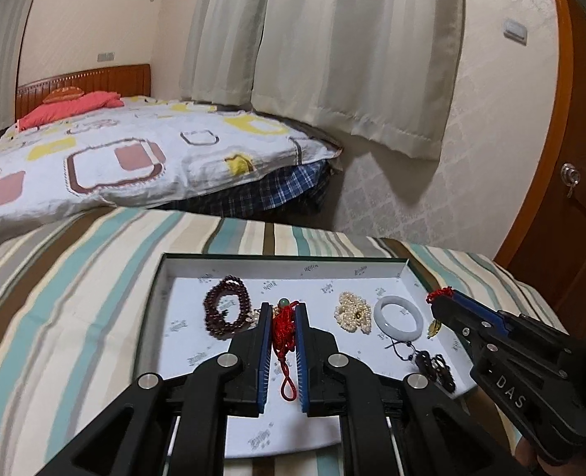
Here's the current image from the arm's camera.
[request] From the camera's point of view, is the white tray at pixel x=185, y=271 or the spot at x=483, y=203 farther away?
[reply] spot at x=483, y=203
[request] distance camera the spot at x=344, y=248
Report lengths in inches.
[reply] 16.0
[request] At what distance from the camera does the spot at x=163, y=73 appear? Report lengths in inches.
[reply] 68.1
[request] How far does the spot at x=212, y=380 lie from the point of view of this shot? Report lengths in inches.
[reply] 2.5
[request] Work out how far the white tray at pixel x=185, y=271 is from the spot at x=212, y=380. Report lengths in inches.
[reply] 9.3
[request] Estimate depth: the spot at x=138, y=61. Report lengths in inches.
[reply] 66.5
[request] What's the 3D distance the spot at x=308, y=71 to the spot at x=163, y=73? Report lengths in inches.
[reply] 69.3
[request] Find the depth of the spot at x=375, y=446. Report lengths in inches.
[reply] 1.6
